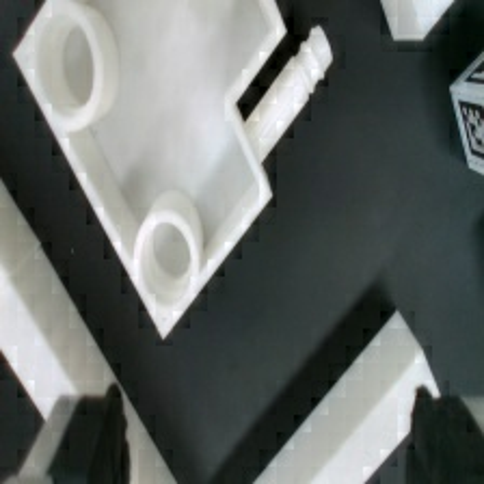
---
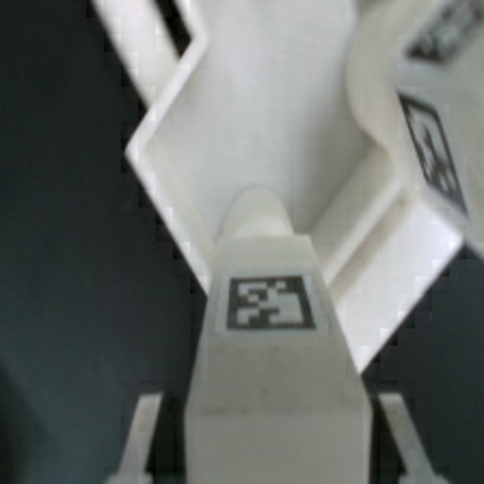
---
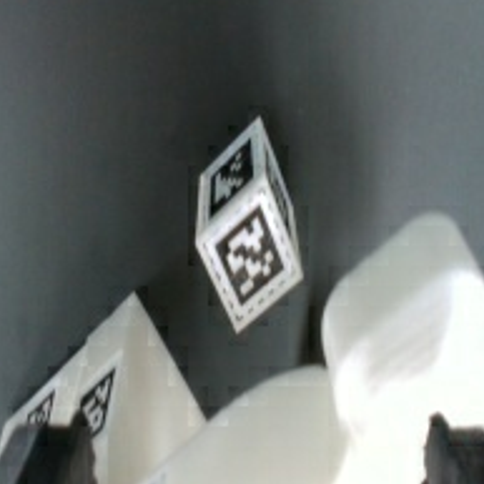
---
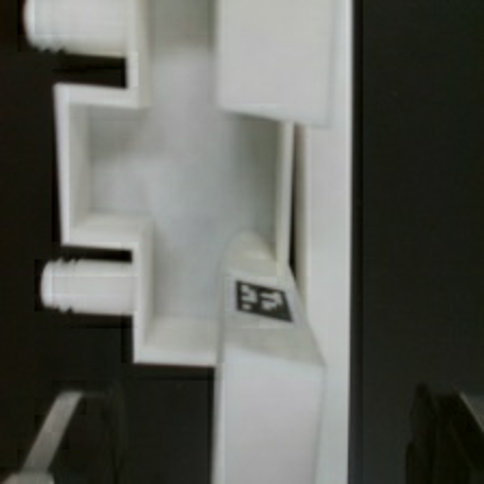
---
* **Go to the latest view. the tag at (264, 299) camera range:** 12.7 cm
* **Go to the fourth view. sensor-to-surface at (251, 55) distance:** 8.7 cm
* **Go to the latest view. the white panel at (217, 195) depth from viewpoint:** 17.7 cm
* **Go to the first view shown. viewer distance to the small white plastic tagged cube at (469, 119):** 17.9 cm
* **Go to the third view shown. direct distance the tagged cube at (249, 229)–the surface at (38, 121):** 9.2 cm
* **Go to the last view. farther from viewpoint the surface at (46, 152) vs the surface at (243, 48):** The surface at (46, 152)
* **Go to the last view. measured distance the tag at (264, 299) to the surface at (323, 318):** 4.4 cm
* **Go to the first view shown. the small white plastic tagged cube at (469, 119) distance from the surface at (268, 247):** 11.2 cm
